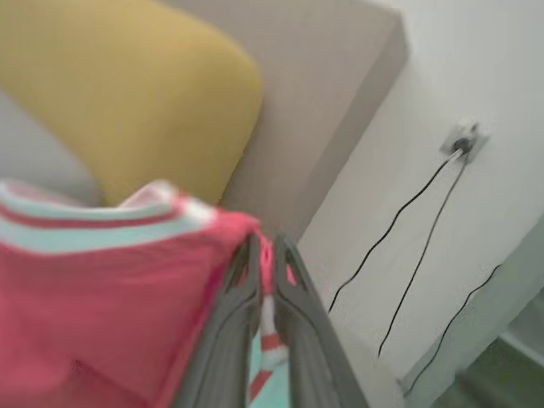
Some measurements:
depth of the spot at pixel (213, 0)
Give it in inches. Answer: approx. 31.8 in
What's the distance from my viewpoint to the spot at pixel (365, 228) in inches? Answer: approx. 39.2 in
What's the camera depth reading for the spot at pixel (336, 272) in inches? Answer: approx. 40.6 in
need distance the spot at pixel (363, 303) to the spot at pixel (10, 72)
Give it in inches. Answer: approx. 42.8 in
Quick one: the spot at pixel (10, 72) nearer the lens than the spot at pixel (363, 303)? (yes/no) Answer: yes
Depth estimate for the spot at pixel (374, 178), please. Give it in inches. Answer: approx. 38.7 in
